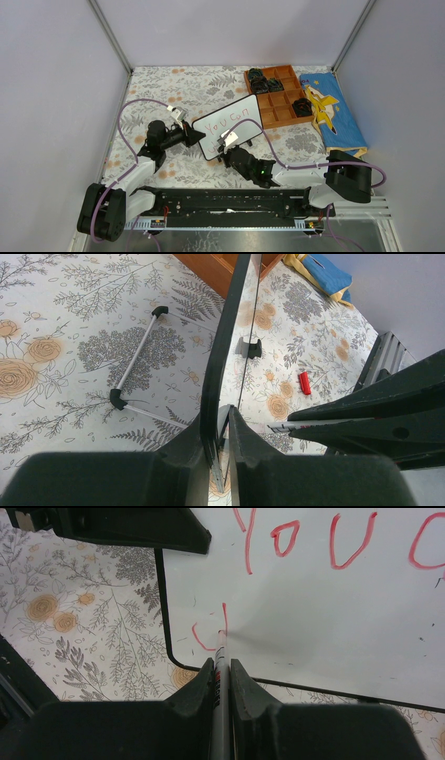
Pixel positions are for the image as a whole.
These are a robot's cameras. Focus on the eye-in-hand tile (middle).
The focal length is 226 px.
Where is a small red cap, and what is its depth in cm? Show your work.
Position in the image: (304, 383)
Endpoints: (302, 371), (307, 395)
Apparent size = sqrt((307 - 302)^2 + (395 - 371)^2) = 25 px
Real size: about 4.2 cm
Depth = focal length * real size / apparent size = 226 * 4.2 / 25 = 38.0 cm
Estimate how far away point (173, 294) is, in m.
0.346
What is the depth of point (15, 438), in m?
0.196
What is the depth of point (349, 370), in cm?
49.3
